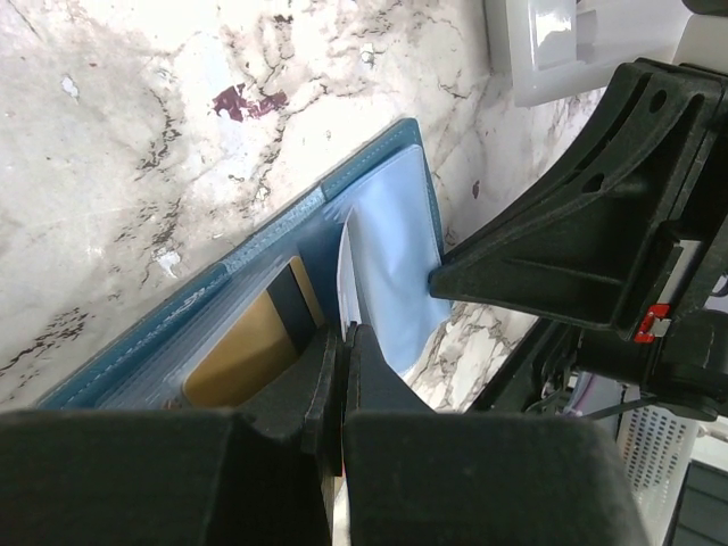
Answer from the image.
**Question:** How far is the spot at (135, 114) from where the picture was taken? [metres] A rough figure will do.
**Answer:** Approx. 0.10 m

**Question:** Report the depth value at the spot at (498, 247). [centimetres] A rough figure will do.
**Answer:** Approx. 19 cm

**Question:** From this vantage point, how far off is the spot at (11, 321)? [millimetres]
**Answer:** Approx. 94 mm

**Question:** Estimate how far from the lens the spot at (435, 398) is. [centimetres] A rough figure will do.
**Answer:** Approx. 25 cm

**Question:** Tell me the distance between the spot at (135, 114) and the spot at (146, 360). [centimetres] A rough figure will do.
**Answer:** Approx. 6 cm

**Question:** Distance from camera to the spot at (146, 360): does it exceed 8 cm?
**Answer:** Yes

